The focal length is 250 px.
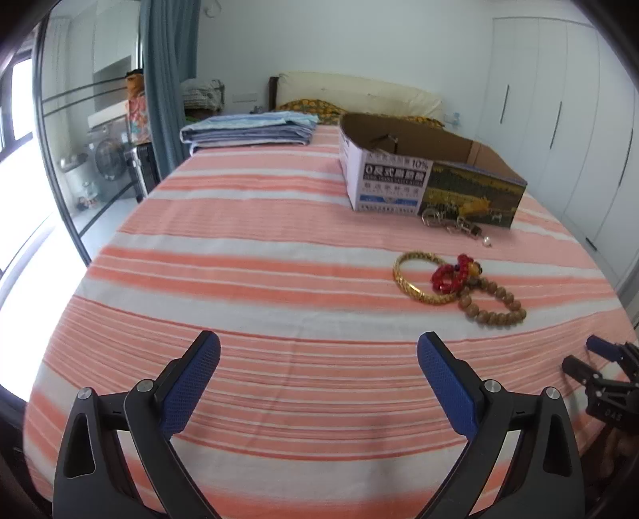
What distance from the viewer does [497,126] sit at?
5.871 feet

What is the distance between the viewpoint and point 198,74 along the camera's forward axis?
5.610 ft

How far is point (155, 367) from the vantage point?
13.2cm

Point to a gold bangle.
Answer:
[417,279]

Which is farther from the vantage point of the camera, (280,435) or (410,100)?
(410,100)

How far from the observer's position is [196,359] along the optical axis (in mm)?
85

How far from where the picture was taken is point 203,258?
214 millimetres

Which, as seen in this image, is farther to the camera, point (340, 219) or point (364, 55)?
point (364, 55)

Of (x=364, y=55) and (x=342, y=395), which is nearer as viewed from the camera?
(x=342, y=395)

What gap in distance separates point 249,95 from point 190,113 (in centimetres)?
61.3

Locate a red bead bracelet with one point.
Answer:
(453, 274)

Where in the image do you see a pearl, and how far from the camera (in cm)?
(455,223), 29.4 cm

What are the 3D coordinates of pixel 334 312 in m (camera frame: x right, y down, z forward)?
(0.013, 0.036, 0.181)

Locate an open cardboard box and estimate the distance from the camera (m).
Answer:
(431, 175), 0.257 m

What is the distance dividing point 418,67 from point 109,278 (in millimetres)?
2787

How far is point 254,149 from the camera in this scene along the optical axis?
46.6cm

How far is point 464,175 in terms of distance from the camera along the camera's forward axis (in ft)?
0.831

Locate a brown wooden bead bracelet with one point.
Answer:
[495,304]

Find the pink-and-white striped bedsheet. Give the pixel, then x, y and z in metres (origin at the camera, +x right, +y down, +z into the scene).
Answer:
(259, 247), at (-0.055, -0.016, 0.232)

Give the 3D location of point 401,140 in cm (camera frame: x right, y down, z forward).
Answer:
(15.7, -23.1, 40.2)

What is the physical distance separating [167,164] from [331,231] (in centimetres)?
172.0

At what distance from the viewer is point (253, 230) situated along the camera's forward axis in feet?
0.824

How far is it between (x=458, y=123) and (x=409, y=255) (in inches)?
112.71
